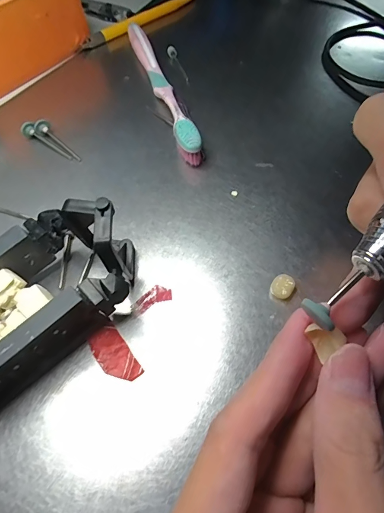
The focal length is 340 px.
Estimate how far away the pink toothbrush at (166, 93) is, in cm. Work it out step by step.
Edges: (136, 23), (199, 165)
Real size across the view ≈ 11.7 cm
Size in the image = √((199 - 136)² + (165 - 23)²) = 155 px
Depth = focal length × real size / size in the image = 340 × 11.7 / 155 = 25.7 cm
